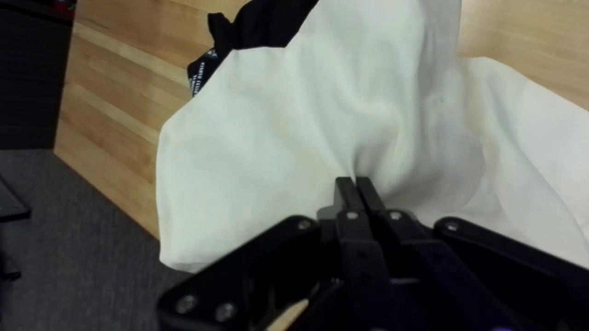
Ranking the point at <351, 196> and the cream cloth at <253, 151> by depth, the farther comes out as the cream cloth at <253, 151>.
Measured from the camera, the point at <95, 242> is 2704mm away.
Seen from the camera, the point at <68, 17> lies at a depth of 806mm.
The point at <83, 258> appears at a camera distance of 2816mm.
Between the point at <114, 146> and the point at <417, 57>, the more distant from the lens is the point at <114, 146>.
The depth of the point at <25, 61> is 778mm.
